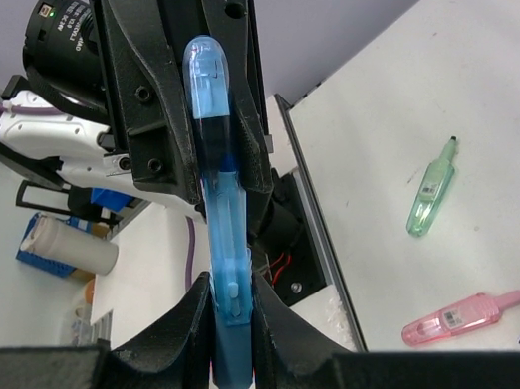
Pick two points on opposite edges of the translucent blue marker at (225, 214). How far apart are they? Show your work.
Real span ~ 1.1 cm
Opposite edges: (206, 217), (245, 213)
Apparent span = sqrt((245 - 206)**2 + (217 - 213)**2) = 39 px
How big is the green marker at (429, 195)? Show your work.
Real span ~ 11.6 cm
Opposite edges: (413, 234), (454, 138)
Apparent span = sqrt((454 - 413)**2 + (234 - 138)**2) = 104 px
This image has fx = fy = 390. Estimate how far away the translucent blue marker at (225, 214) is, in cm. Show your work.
Depth = focal length * real span / apparent span = 390 * 1.1 / 39 = 11.0 cm
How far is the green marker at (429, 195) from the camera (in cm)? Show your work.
Depth = focal length * real span / apparent span = 390 * 11.6 / 104 = 43.5 cm
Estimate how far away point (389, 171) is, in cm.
47.3
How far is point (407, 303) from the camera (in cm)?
39.3
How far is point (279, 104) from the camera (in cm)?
68.6
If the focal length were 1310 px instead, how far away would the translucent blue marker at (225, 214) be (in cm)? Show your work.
Depth = focal length * real span / apparent span = 1310 * 1.1 / 39 = 36.9 cm
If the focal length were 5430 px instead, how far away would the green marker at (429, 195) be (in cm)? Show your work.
Depth = focal length * real span / apparent span = 5430 * 11.6 / 104 = 605.7 cm
